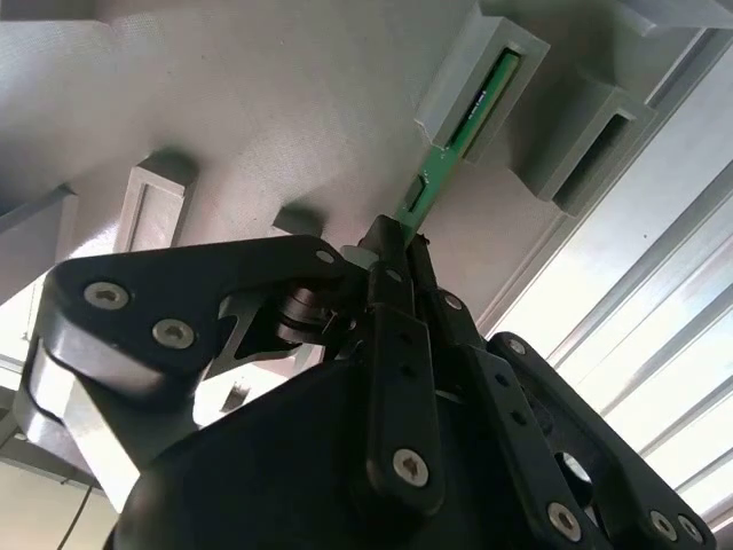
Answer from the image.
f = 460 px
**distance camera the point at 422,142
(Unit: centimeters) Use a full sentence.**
Seen from the camera, the point at 422,142 lies at a depth of 14.9 centimeters.

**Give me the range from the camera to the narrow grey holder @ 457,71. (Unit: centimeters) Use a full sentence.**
From the viewpoint of this photo, the narrow grey holder @ 457,71 is 12.9 centimeters away.

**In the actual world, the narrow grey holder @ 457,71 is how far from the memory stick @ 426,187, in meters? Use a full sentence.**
The segment joining the narrow grey holder @ 457,71 and the memory stick @ 426,187 has a length of 0.035 meters.

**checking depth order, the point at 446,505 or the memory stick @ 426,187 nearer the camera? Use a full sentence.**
Checking the point at 446,505 against the memory stick @ 426,187, the one with less depth is the point at 446,505.

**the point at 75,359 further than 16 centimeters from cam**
No

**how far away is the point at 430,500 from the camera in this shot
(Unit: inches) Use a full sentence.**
The point at 430,500 lies at roughly 2.5 inches from the camera.

